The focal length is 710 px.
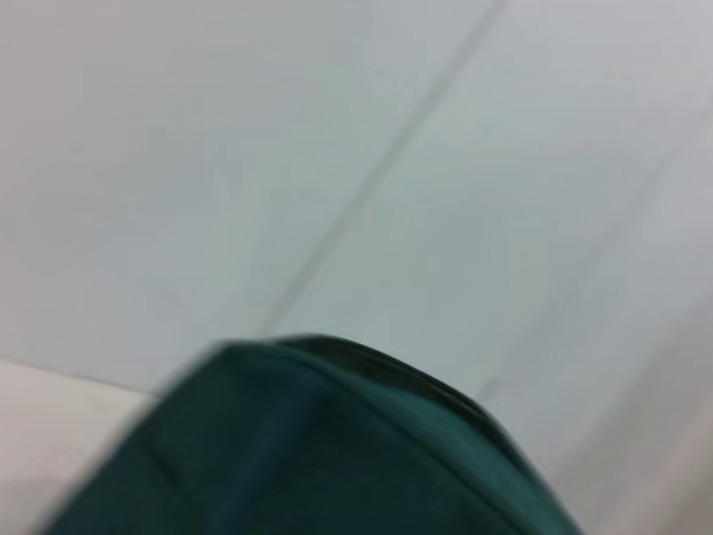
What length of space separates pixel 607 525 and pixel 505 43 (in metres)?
1.095

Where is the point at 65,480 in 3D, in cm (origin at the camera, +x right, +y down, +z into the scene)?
(-16.9, 12.4, 41.2)

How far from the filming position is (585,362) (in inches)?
38.17

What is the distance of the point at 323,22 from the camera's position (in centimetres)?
48.7

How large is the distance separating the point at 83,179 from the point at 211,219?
97 millimetres

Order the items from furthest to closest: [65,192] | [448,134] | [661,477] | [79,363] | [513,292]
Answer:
1. [661,477]
2. [513,292]
3. [448,134]
4. [79,363]
5. [65,192]

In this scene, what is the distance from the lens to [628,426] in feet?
3.853

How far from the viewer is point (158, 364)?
0.558 meters

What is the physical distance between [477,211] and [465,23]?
0.184 meters

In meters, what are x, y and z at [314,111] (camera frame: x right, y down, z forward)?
(-0.031, -0.114, 0.517)

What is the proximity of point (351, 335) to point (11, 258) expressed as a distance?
0.317 metres

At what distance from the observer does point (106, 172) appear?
0.453 metres

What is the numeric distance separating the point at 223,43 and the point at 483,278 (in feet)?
1.278

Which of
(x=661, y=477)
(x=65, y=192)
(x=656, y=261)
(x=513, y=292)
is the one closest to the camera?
(x=65, y=192)

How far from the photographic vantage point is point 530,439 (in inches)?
39.46

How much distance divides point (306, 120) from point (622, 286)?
56.0 centimetres

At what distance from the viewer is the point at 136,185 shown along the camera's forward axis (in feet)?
1.538

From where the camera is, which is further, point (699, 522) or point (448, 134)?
point (699, 522)

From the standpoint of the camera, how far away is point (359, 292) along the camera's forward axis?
64.5 centimetres

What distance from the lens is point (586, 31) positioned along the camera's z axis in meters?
0.633

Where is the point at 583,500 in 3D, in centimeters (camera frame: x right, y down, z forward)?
(39.1, 40.3, 123.8)

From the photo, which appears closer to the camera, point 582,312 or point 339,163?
point 339,163

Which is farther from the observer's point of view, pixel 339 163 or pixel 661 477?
pixel 661 477
